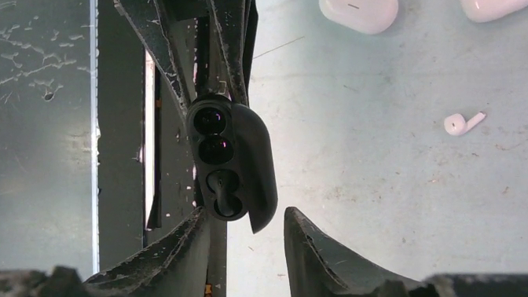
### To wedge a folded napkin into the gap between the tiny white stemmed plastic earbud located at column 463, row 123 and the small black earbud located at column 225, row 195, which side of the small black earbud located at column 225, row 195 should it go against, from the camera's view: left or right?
right

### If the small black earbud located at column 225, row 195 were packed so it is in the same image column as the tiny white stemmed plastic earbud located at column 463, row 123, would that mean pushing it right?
yes

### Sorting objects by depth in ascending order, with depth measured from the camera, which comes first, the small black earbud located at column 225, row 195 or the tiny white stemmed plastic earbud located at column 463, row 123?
the small black earbud

